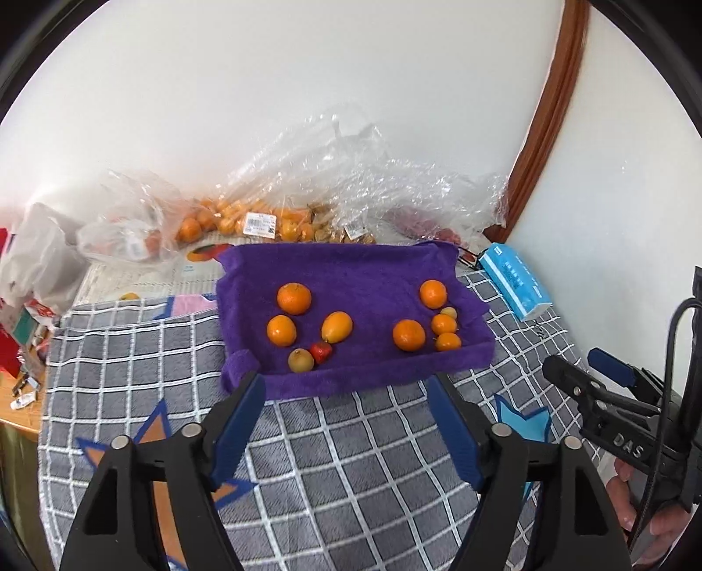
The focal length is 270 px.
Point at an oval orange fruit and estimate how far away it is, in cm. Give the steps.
Location: (336, 326)
Edge pixels: (321, 327), (352, 327)
Size in pixels = 352 − 321 = 31 px
Actual size ≈ 3.6 cm
Depth = focal length × actual size / size in pixels = 270 × 3.6 / 31 = 31.4 cm
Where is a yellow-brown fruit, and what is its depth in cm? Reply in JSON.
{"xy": [301, 360], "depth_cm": 26.4}
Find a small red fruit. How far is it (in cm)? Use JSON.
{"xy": [321, 351], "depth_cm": 28.0}
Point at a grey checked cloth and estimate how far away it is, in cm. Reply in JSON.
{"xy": [351, 460], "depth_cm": 22.8}
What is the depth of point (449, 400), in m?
0.090
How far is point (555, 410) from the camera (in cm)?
29.6
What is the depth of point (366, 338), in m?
0.329
